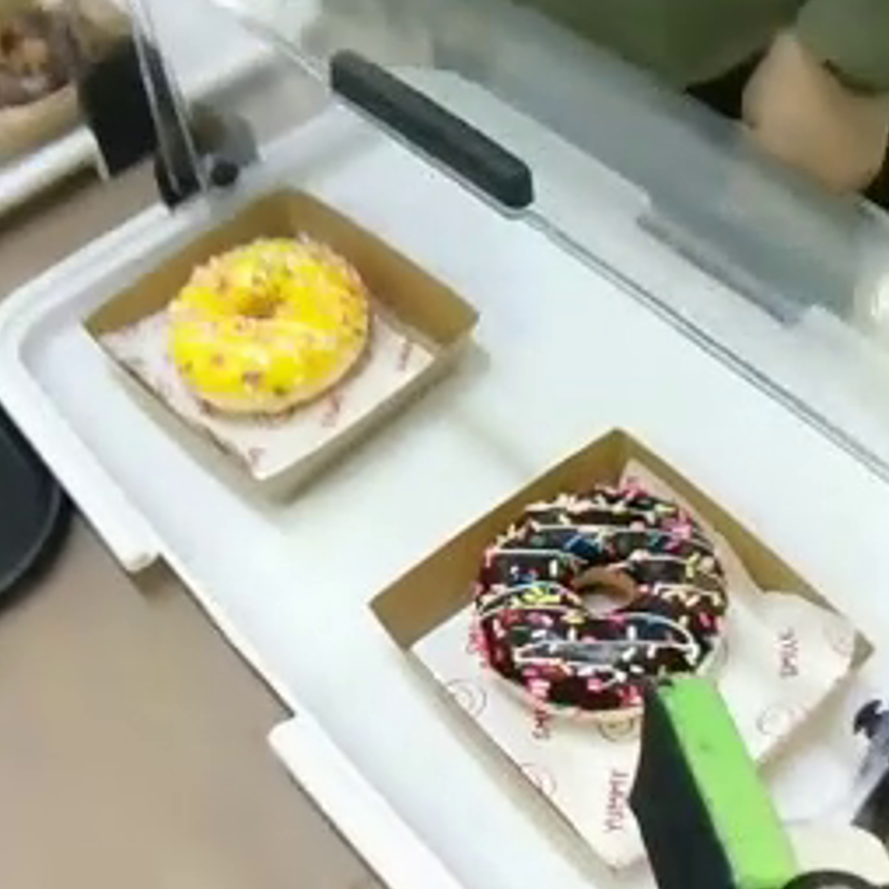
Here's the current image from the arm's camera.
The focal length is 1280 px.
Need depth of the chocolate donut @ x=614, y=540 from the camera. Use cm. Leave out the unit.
47
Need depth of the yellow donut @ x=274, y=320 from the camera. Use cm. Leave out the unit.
61
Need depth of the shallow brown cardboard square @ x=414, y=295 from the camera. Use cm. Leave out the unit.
61
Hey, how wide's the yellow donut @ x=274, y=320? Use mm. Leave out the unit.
96
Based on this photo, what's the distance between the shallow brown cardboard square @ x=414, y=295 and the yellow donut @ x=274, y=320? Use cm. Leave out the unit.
7
